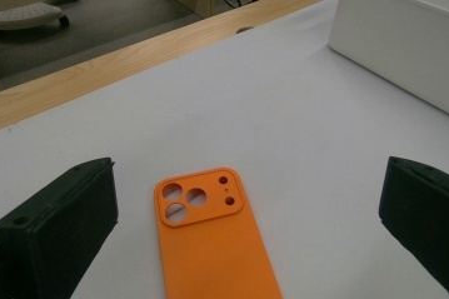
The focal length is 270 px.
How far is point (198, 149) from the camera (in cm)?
26.5
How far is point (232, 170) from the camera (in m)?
0.234
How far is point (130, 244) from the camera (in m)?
0.207
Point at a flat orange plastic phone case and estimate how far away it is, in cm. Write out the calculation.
Pixel: (216, 244)
Edge pixels: (158, 246), (257, 232)
Span in pixels = √((257 - 158)² + (246 - 232)²) = 100 px
True span ≈ 7.4 cm
Distance from the camera = focal length · true span / span in pixels = 270 · 7.4 / 100 = 20.0 cm
